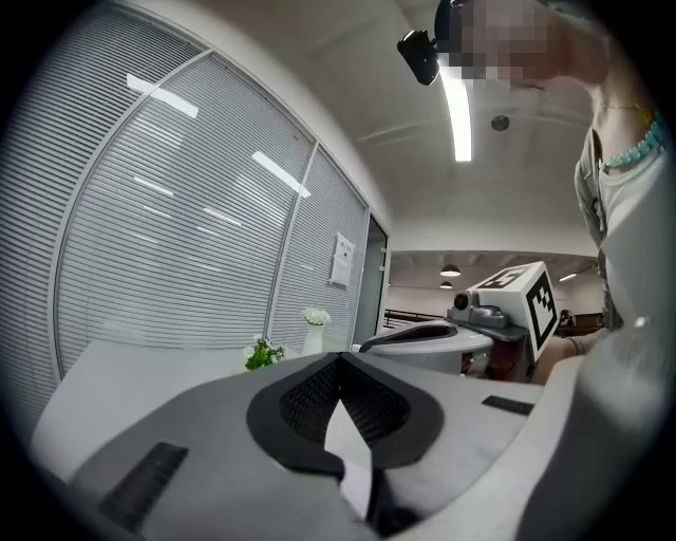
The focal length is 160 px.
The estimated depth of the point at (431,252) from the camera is 2.49 metres.
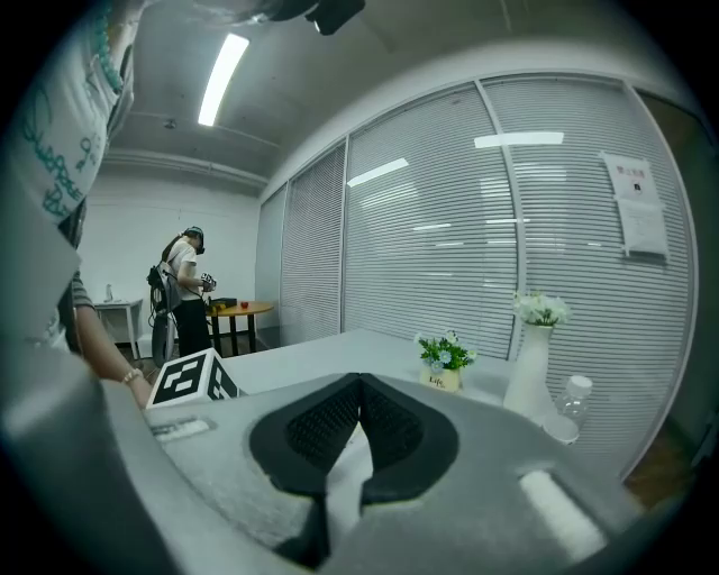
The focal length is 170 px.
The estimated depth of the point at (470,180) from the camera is 0.71 metres.
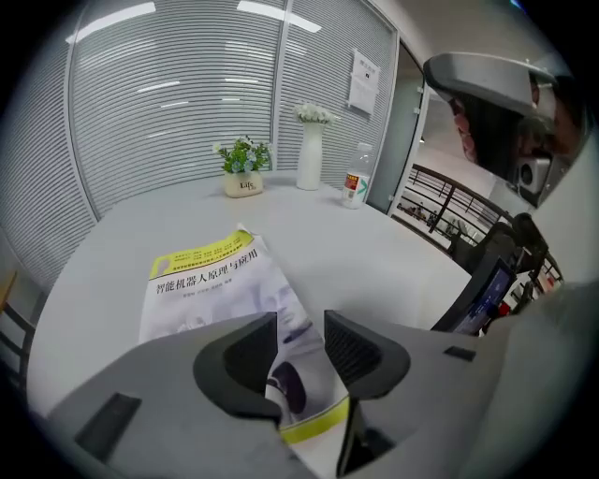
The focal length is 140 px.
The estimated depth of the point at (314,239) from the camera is 0.27 metres.
